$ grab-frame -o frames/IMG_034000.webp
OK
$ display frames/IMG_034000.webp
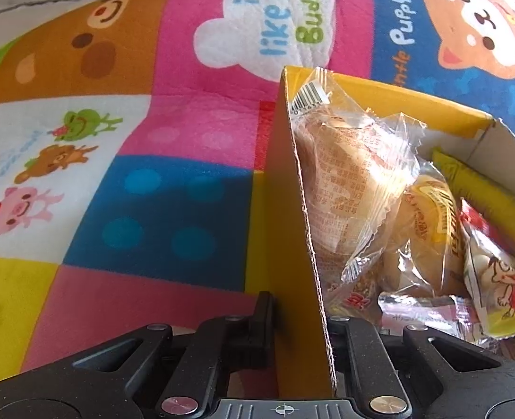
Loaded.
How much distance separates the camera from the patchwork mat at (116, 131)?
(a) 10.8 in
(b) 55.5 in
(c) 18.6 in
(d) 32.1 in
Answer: a
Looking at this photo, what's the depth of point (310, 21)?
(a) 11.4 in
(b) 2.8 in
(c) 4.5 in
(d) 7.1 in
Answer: a
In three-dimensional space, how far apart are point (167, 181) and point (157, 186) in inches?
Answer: 0.3 in
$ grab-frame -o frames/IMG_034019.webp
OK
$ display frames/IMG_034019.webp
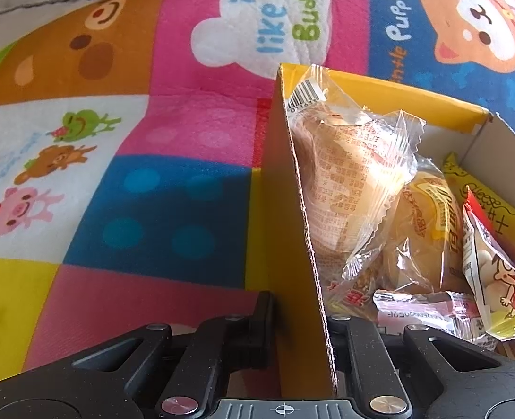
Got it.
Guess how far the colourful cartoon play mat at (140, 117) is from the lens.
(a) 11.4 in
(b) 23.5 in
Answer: a
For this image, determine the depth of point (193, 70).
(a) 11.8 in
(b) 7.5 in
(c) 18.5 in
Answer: a
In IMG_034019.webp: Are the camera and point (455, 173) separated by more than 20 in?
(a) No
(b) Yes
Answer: a
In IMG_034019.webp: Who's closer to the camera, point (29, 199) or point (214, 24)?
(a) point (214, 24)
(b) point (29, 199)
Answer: b
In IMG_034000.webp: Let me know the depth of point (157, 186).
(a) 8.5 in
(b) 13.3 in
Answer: a
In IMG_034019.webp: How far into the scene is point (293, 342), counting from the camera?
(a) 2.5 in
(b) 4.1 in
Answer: b
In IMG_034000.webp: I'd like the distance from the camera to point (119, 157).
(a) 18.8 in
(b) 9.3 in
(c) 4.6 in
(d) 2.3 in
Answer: b
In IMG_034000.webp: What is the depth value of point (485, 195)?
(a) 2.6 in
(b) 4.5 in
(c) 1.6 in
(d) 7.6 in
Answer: d
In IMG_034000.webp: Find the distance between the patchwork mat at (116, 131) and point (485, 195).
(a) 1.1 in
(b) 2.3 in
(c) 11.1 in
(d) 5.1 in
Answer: c
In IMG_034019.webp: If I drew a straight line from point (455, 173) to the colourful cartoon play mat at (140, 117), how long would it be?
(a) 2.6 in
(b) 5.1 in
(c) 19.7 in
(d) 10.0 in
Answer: d
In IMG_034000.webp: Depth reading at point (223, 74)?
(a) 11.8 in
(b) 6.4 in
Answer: a
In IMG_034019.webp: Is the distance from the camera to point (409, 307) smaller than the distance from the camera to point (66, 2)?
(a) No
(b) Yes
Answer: b
